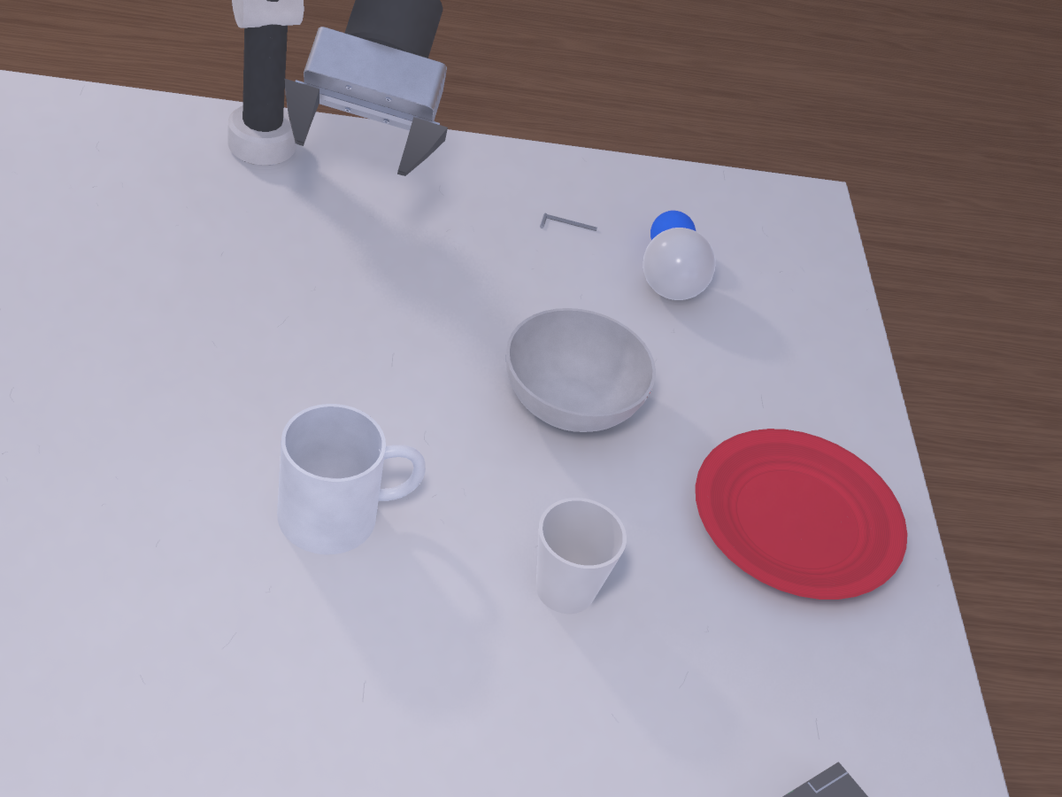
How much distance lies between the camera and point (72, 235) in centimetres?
133.9

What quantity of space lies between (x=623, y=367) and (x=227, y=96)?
1.575 m

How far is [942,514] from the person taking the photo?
2190 mm

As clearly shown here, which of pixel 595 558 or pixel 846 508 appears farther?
pixel 846 508

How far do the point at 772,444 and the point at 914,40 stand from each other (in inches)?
87.10

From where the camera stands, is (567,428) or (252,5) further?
(252,5)

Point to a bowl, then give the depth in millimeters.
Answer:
(579, 368), 1318 millimeters

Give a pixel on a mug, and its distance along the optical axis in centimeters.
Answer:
[335, 453], 115.9 centimeters

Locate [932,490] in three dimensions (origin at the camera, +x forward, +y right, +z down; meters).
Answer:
(2.224, 0.637, 0.145)

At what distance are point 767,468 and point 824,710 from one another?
0.810 feet

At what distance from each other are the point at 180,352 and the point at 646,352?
0.421m

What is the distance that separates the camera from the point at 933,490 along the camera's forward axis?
2224mm

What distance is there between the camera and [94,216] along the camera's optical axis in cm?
136.2

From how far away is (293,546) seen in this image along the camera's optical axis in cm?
113.0

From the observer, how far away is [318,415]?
112.1 centimetres

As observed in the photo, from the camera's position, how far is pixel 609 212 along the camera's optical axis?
1.500 m

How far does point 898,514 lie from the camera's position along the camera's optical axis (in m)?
1.244

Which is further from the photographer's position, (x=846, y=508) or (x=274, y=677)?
(x=846, y=508)

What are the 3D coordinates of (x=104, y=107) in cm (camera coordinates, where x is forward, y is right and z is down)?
(148.2, -45.0, -30.7)
